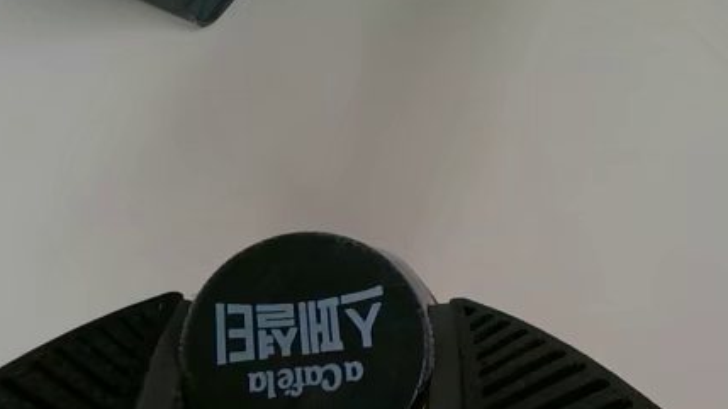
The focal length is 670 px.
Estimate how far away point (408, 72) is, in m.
0.380
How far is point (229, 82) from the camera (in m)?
0.386
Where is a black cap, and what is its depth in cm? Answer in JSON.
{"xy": [306, 343], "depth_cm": 10.3}
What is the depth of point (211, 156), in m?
0.364
